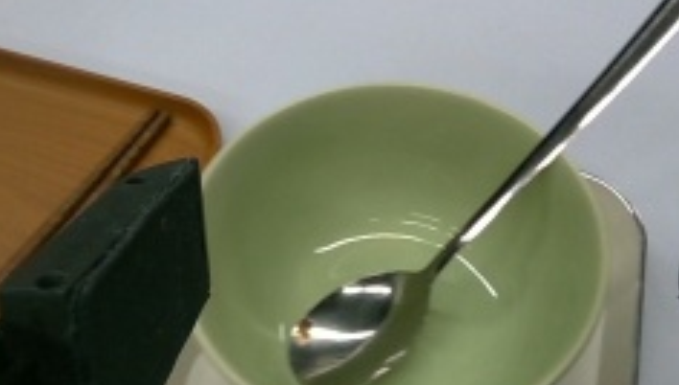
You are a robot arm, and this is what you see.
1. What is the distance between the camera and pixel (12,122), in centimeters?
30.3
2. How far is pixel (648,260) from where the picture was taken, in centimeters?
24.2
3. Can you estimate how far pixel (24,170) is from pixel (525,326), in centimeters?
22.0
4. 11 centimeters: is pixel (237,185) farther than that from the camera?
Yes.
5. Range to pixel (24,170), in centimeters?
28.3
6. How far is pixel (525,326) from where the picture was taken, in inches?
7.7
